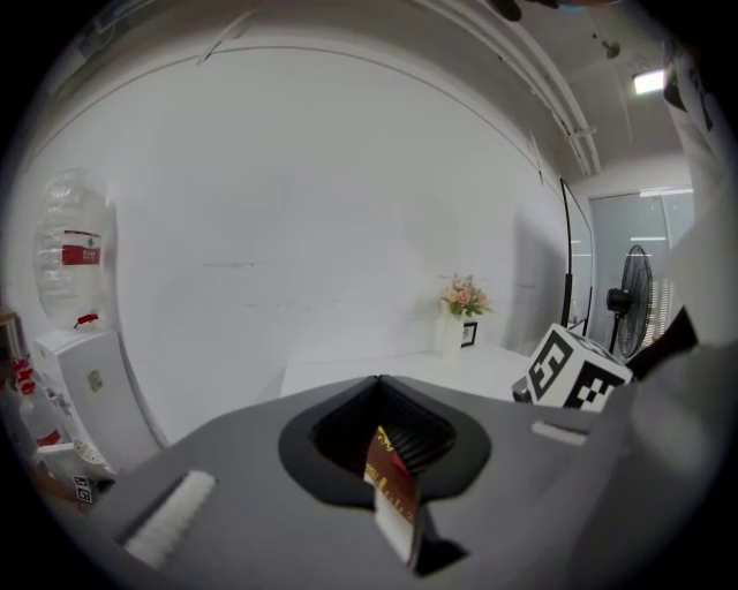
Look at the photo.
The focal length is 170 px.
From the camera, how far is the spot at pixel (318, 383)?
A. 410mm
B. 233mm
A. 410mm
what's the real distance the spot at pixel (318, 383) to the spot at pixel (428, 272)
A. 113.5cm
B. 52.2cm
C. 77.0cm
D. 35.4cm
B. 52.2cm
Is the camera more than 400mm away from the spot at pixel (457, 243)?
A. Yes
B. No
A. Yes
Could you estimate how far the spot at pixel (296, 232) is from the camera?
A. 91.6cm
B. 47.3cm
B. 47.3cm
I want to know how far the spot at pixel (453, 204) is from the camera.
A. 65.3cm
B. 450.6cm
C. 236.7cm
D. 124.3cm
A. 65.3cm
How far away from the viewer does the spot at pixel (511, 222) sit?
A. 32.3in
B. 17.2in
A. 32.3in
